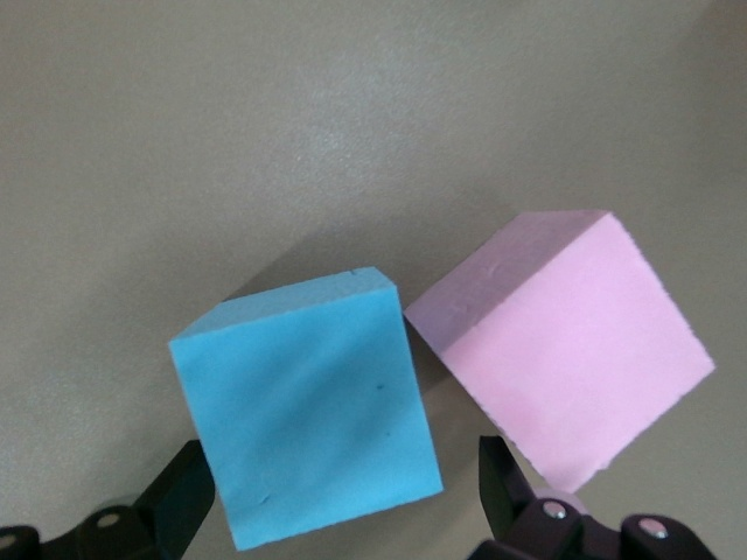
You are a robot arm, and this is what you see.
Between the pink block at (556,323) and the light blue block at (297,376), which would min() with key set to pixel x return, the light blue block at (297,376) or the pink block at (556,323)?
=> The light blue block.
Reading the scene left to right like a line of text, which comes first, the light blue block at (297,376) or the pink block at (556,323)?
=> The light blue block.
